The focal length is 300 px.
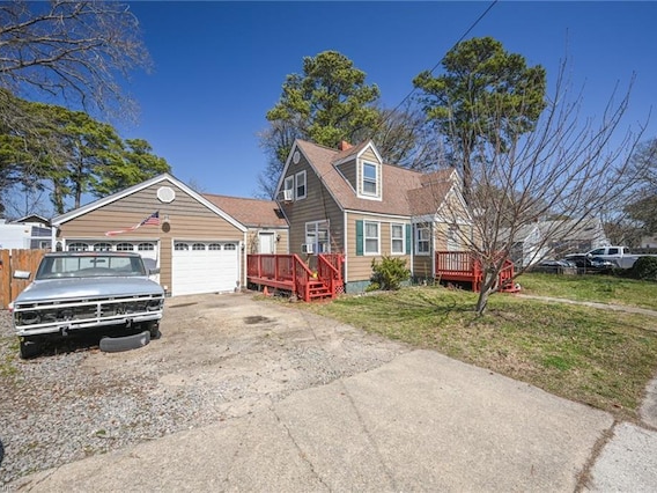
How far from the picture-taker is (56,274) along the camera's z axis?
5906mm

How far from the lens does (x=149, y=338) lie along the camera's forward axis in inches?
229

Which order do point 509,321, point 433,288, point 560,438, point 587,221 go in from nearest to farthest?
point 560,438 → point 587,221 → point 509,321 → point 433,288

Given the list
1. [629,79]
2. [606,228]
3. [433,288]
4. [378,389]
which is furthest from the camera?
[606,228]

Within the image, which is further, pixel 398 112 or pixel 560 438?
pixel 398 112

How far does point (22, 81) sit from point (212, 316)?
9.17 m

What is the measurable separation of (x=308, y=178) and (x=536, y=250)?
32.7 ft

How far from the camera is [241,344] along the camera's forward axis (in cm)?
566

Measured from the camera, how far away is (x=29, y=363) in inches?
194

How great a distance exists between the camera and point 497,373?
13.5ft

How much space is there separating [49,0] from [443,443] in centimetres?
1411

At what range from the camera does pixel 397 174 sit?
633 inches

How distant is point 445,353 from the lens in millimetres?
4940

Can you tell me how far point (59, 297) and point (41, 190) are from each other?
21.3 meters

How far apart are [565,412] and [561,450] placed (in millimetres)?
809

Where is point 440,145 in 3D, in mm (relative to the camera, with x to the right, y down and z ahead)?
(2575, -2321, 6780)

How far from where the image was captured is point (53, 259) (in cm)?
611

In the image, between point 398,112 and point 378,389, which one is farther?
point 398,112

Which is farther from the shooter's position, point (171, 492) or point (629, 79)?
point (629, 79)

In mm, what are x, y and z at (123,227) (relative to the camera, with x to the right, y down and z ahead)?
(-6871, -651, 10597)

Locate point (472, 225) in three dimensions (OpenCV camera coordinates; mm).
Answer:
(3227, -482, 6560)

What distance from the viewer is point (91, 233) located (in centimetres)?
1016

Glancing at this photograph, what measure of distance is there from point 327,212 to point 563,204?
27.7 ft
